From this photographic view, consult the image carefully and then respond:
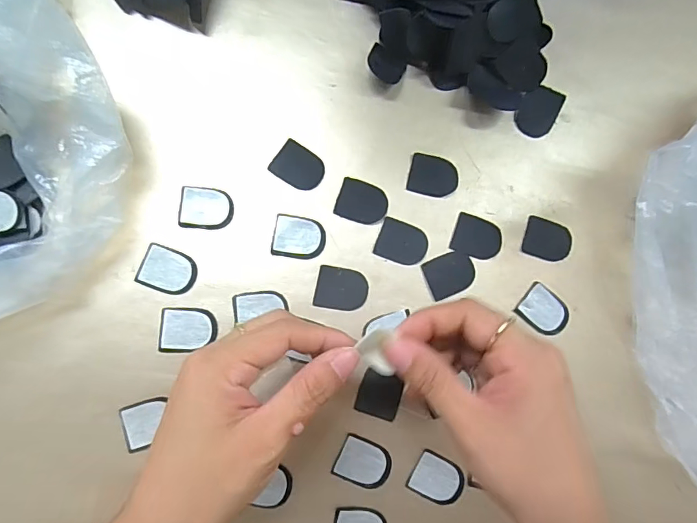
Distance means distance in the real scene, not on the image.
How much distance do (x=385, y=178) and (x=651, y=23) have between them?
0.813 ft

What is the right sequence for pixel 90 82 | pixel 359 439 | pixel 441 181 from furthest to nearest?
pixel 441 181, pixel 359 439, pixel 90 82

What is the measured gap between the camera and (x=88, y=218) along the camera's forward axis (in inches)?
10.37

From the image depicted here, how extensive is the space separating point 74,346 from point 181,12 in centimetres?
22.9

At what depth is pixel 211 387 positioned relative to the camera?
0.191 metres

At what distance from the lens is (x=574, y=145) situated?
324mm

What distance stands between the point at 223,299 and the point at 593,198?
26.8 cm

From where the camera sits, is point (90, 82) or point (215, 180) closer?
point (90, 82)

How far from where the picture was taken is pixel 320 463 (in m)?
0.278

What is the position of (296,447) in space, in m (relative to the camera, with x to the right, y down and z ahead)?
(-0.032, 0.117, 0.278)

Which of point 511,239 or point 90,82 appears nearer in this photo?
point 90,82

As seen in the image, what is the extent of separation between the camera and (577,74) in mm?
331

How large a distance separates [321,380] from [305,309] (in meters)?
0.088

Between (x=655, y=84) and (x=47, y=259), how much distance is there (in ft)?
1.427

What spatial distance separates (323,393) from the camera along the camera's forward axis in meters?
0.204

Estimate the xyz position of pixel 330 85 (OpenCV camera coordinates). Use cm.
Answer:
(-1.3, -12.4, 31.2)

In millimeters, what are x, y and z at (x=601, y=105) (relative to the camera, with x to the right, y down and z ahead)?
(186, -115, 327)

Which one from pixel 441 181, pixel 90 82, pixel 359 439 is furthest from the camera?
pixel 441 181

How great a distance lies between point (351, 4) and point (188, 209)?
0.614ft

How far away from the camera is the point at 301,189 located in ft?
0.980

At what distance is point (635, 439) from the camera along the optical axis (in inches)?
11.93

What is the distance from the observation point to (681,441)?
0.246m

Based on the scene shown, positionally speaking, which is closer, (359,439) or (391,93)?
(359,439)
